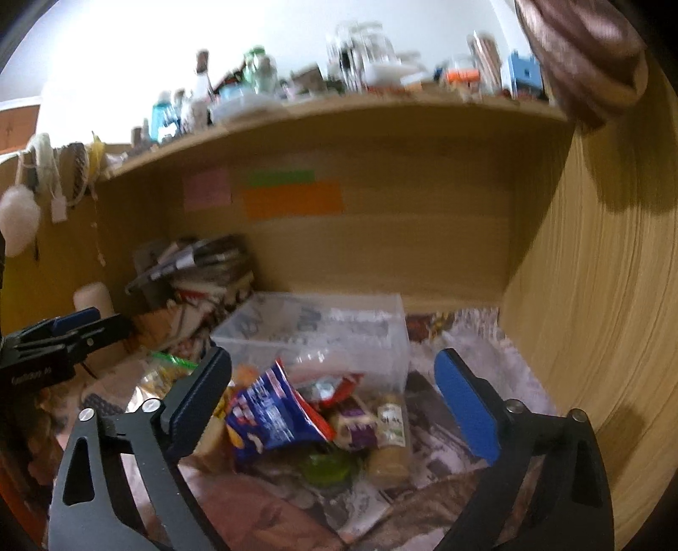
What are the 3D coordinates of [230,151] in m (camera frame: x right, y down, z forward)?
(-0.168, -0.212, 0.367)

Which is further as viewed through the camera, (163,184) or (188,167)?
(163,184)

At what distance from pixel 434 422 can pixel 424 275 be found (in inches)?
11.05

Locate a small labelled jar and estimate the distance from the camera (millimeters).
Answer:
(392, 428), 208 millimeters

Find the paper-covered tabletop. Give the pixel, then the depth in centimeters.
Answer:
(500, 373), 30.3 centimeters

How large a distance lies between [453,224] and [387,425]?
0.35 m

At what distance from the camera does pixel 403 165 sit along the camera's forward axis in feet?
1.33

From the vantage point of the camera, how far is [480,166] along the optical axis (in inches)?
14.41

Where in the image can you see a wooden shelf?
[382,115]

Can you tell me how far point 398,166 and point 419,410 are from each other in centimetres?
37.5

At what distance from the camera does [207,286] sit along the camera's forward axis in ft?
1.53

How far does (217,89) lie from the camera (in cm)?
36.0

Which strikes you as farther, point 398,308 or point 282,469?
point 398,308

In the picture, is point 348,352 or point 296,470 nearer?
point 296,470

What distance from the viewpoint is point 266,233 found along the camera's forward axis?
513 mm

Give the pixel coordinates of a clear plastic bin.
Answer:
[314, 331]

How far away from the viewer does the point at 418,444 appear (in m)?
0.22

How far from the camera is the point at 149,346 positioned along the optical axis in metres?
0.41

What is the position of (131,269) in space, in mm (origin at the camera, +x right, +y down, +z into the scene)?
(-457, -24, 466)

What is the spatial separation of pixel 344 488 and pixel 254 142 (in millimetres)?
433

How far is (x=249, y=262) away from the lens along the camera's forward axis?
529mm
